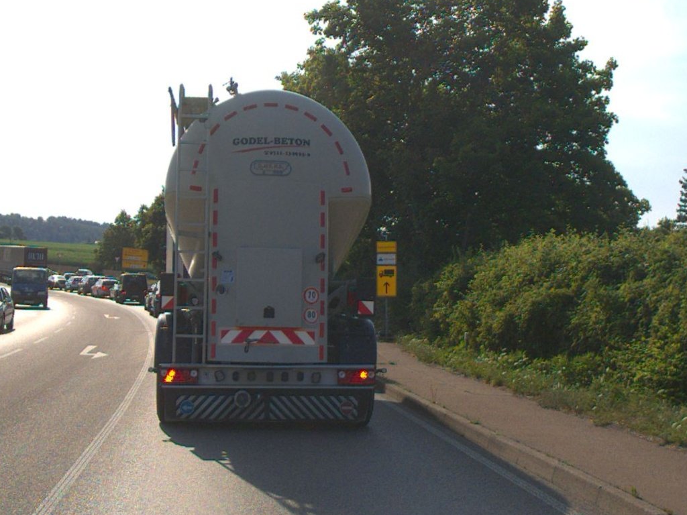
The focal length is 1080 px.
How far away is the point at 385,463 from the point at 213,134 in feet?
14.5

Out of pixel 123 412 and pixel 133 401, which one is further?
pixel 133 401

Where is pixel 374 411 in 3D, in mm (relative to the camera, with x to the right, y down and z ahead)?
(405, 1943, 14310)

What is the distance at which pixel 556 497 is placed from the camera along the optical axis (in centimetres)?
845

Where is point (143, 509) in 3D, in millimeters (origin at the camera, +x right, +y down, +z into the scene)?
(-1401, 1689, 7513)

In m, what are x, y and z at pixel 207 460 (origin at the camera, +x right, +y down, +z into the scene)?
(-1.24, 1.77, 9.84)

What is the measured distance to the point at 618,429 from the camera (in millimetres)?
11789

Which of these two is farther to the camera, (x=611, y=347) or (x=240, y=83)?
(x=611, y=347)

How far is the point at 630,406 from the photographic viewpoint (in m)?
13.1

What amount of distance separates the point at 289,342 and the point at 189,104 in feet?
9.90

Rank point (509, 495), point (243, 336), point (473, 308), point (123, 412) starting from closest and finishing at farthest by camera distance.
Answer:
point (509, 495)
point (243, 336)
point (123, 412)
point (473, 308)

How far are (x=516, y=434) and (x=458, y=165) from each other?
71.2 ft

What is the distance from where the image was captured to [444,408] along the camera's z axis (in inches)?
535

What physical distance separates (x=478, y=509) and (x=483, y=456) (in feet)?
8.63

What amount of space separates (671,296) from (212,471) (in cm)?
772

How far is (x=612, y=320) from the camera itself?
1578cm

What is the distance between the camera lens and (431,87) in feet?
113

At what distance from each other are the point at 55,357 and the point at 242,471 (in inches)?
595

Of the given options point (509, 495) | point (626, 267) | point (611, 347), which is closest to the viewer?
point (509, 495)

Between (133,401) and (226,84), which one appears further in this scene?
(133,401)

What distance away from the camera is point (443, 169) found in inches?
1296

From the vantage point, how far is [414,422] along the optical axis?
42.9 feet

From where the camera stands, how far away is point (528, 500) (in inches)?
325
